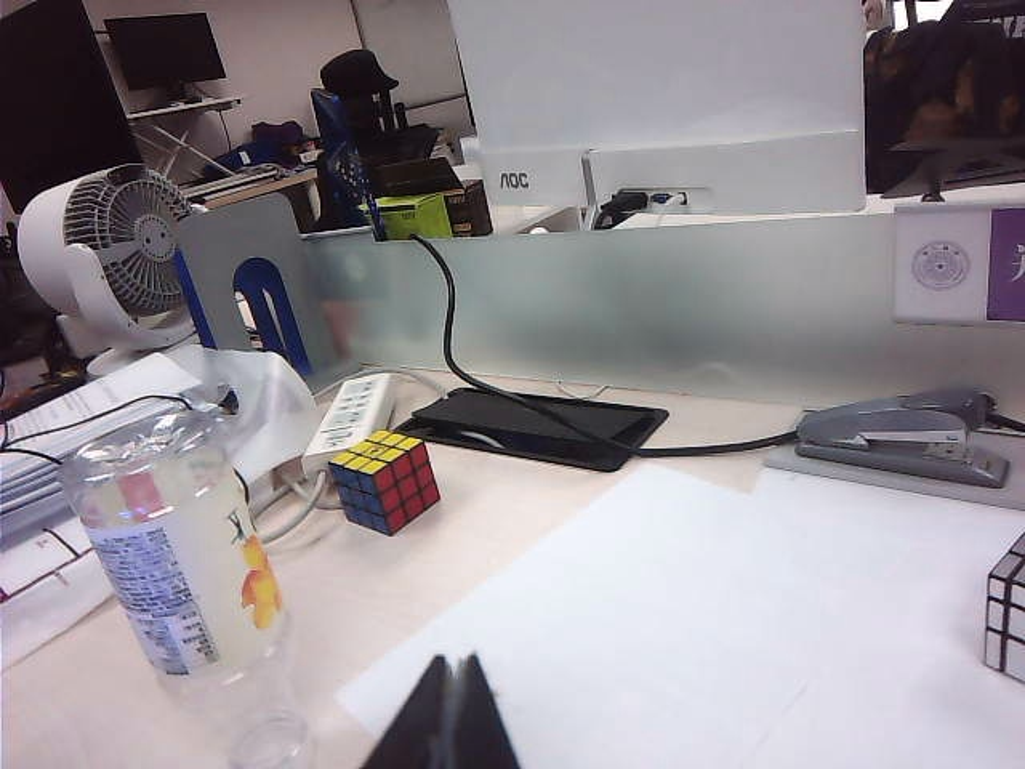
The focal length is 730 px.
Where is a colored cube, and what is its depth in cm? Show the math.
Position in the image: (386, 484)
Edge pixels: (371, 437), (400, 528)
Apparent size = √((400 - 371)² + (528 - 437)²) = 96 px
Actual size ≈ 8.1 cm
Distance from the camera = focal length · actual size / apparent size = 730 · 8.1 / 96 = 61.6 cm
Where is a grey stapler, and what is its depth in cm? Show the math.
Position in the image: (908, 433)
Edge pixels: (898, 471), (911, 396)
Apparent size = √((911 - 898)² + (471 - 396)²) = 76 px
Actual size ≈ 5.3 cm
Distance from the camera = focal length · actual size / apparent size = 730 · 5.3 / 76 = 50.9 cm
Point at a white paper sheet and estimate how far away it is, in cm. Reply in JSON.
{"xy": [791, 624], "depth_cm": 41.7}
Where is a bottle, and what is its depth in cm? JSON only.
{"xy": [154, 489], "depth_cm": 30.1}
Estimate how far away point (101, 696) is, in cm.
47.5
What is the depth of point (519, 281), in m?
0.763
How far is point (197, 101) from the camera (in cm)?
387.7
